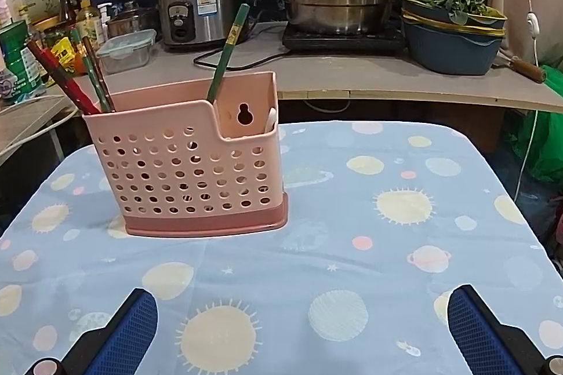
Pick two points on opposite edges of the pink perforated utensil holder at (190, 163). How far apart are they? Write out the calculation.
Real size ~ 16.0 cm
Edge pixels: (177, 82), (196, 237)
Size in the image = sqrt((196 - 177)**2 + (237 - 82)**2) = 156 px
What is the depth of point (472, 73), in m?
0.68
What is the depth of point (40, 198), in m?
0.44
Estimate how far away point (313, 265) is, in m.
0.32
